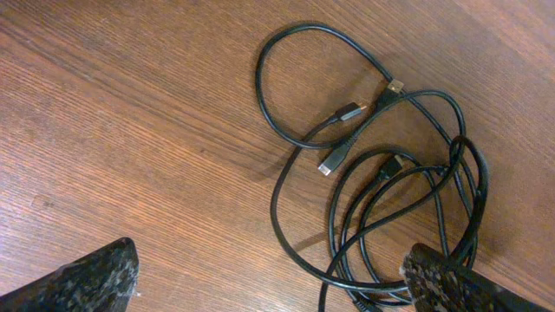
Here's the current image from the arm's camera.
How much more must the gripper move forward for its fingers to be level with the small plug seen at column 390, row 94?
Answer:
around 22.1 cm
If you want to line up with the small plug seen at column 390, row 94, is it a left or a right move?
Answer:
right
